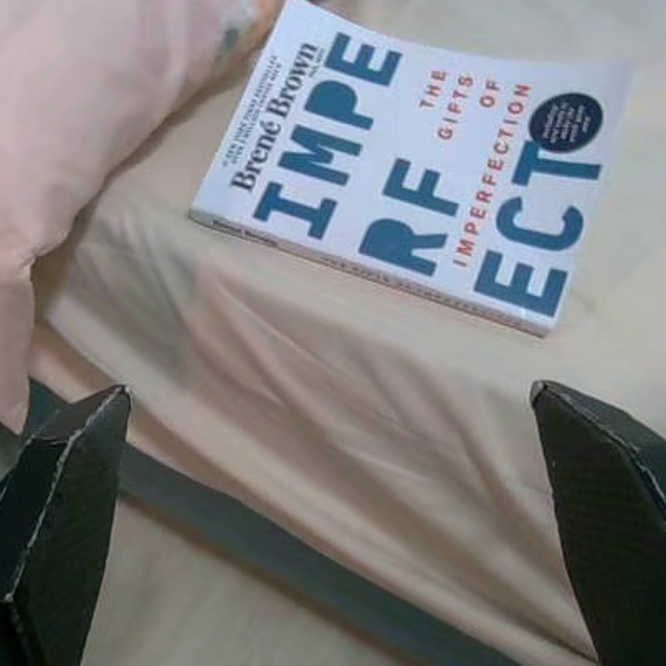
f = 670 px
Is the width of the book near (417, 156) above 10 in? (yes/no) No.
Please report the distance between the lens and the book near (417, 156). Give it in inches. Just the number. 14
